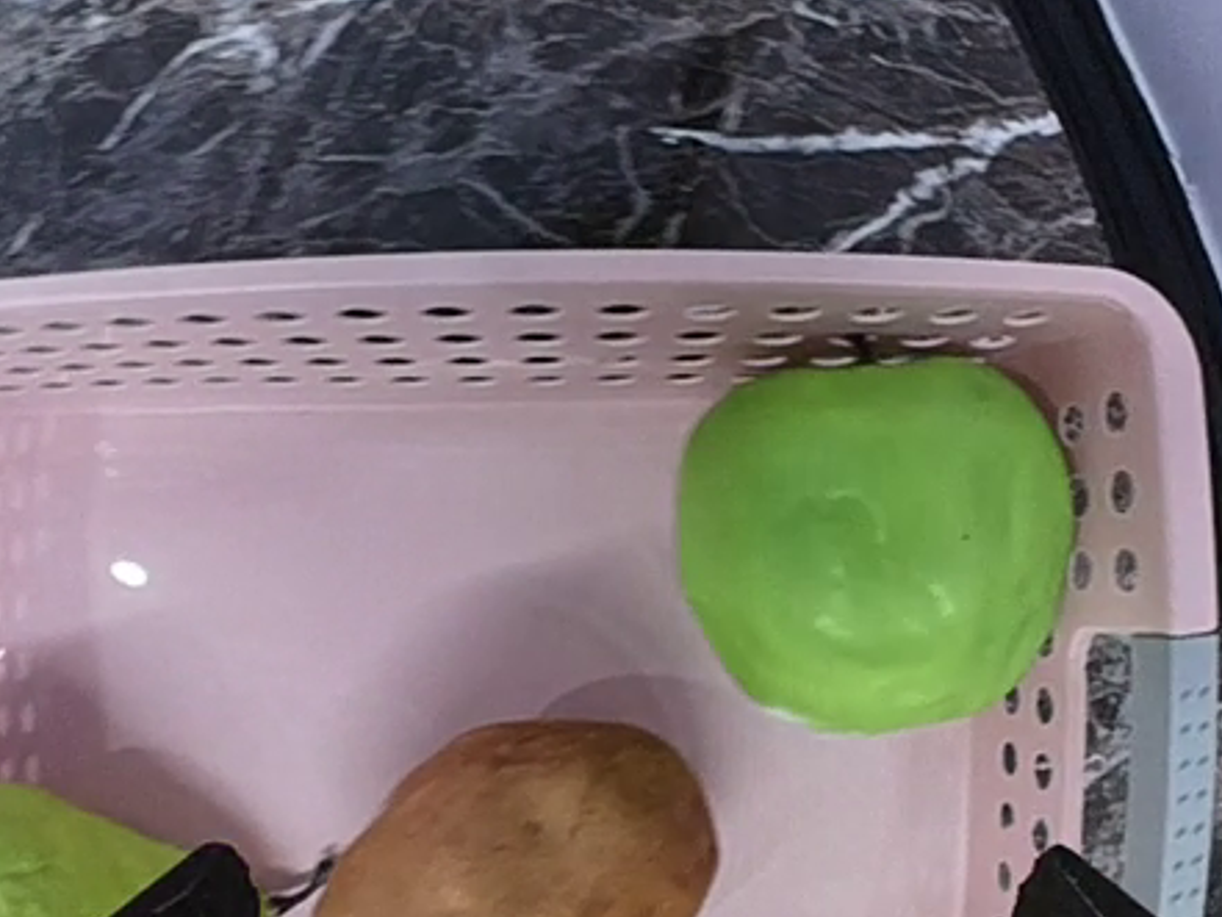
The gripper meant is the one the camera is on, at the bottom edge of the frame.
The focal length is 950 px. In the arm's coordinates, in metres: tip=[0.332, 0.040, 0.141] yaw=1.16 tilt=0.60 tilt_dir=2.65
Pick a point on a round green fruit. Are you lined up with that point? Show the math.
Round green fruit: at (877, 527)
Going straight down, the gripper lands at: (615, 770)
Offset right in the image ≈ 0.043 m
Offset up in the image ≈ 0.045 m
Image right, in the arm's axes = (cos(yaw), sin(yaw)) = (cos(1.16), sin(1.16)) = (0.399, 0.917)
Image up, in the arm's axes = (-sin(yaw), cos(yaw)) = (-0.917, 0.399)
Move = offset right · image right + offset up · image up = 0.043 · (0.399, 0.917) + 0.045 · (-0.917, 0.399) = (-0.024, 0.057) m
Target = tip + move = (0.332, 0.040) + (-0.024, 0.057) = (0.308, 0.097) m
Distance to move = √((-0.024)² + 0.057²) = 0.062 m
Lined up (within 0.02 m)? 0.062 ≥ 0.02, so no
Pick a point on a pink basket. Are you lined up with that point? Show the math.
Pink basket: at (225, 538)
Going straight down, the gripper lands at: (615, 770)
Offset right in the image ≈ -0.094 m
Offset up in the image ≈ 0.045 m
Image right, in the arm's axes = (cos(yaw), sin(yaw)) = (cos(1.16), sin(1.16)) = (0.399, 0.917)
Image up, in the arm's axes = (-sin(yaw), cos(yaw)) = (-0.917, 0.399)
Move = offset right · image right + offset up · image up = -0.094 · (0.399, 0.917) + 0.045 · (-0.917, 0.399) = (-0.079, -0.068) m
Target = tip + move = (0.332, 0.040) + (-0.079, -0.068) = (0.253, -0.028) m
Distance to move = √((-0.079)² + (-0.068)²) = 0.104 m
Lined up (within 0.02 m)? 0.104 ≥ 0.02, so no
